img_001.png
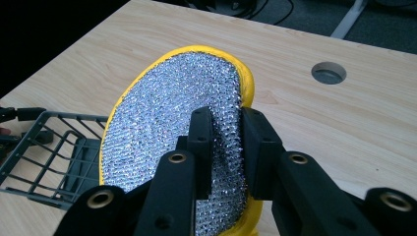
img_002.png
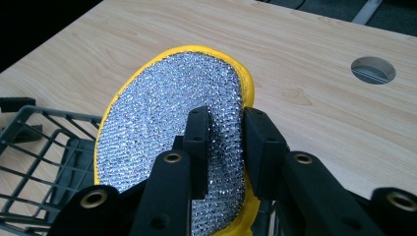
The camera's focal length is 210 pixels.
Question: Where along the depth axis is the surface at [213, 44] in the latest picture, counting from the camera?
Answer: 13.8 in

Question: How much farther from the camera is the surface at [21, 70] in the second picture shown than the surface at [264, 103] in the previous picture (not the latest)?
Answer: 3.2 in

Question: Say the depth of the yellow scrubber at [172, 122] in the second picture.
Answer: 4.3 in

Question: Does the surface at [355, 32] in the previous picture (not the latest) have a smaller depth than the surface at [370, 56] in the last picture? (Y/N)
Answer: N

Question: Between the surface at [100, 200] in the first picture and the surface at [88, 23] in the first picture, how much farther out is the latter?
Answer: 26.7 in

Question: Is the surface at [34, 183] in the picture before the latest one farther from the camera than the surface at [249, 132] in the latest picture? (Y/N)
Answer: Y

